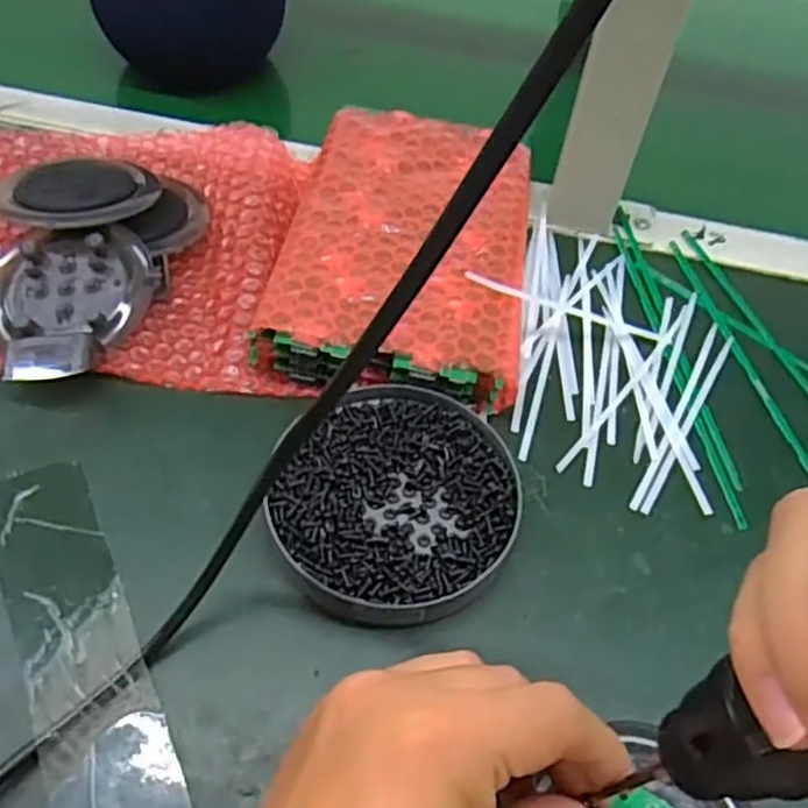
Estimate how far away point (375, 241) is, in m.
0.42
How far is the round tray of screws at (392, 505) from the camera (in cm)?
34.8
